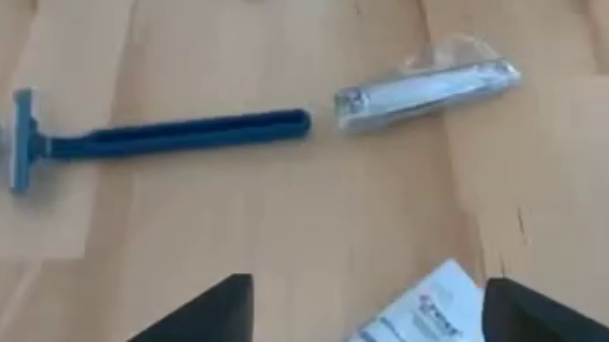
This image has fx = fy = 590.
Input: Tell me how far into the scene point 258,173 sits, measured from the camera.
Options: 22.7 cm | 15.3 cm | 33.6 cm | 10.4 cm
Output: 22.7 cm
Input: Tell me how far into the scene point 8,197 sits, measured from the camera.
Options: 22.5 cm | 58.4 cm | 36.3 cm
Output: 22.5 cm
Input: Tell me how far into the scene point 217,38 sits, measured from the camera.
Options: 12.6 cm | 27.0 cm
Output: 27.0 cm
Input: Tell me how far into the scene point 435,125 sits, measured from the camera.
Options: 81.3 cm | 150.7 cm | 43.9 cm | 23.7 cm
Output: 23.7 cm
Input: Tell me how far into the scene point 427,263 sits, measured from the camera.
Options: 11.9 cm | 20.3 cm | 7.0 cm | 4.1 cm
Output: 20.3 cm
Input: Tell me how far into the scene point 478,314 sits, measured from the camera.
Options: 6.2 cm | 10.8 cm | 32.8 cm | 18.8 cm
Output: 18.8 cm
